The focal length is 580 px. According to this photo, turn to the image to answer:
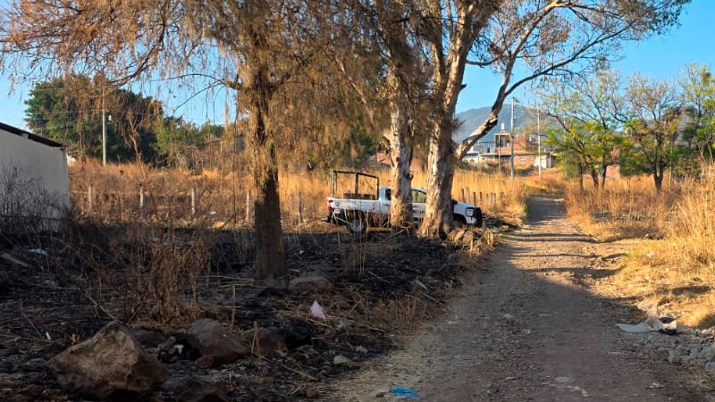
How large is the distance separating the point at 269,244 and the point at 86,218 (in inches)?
225

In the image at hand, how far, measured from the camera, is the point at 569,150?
40.2 meters

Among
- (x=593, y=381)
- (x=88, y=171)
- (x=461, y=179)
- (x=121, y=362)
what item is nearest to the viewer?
(x=121, y=362)

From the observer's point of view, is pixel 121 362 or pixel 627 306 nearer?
pixel 121 362

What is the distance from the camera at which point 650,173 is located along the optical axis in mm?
38188

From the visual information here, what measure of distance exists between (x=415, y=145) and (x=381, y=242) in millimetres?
3814

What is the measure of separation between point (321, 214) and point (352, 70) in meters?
15.4

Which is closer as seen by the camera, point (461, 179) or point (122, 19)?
point (122, 19)

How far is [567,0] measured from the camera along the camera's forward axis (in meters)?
16.2

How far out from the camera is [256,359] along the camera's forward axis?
17.5 ft

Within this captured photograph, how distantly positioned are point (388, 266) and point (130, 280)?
17.6 ft

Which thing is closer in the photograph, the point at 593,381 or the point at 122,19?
the point at 593,381

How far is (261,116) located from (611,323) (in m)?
5.29

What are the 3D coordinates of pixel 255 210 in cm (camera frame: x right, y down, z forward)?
(-140, 13, 794)

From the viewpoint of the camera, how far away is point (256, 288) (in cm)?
806

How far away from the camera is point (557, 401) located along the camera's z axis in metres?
4.61

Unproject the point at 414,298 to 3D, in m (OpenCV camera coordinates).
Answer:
(0.82, 1.41, 8.38)

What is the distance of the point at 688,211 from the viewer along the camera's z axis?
10.9 meters

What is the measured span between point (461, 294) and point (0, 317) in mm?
6834

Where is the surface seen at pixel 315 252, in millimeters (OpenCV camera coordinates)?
(-890, 1078, 12203)

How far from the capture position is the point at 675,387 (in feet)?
16.1

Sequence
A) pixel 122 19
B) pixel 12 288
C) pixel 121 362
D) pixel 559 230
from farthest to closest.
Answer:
pixel 559 230 → pixel 12 288 → pixel 122 19 → pixel 121 362

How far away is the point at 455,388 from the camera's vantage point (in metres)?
5.09
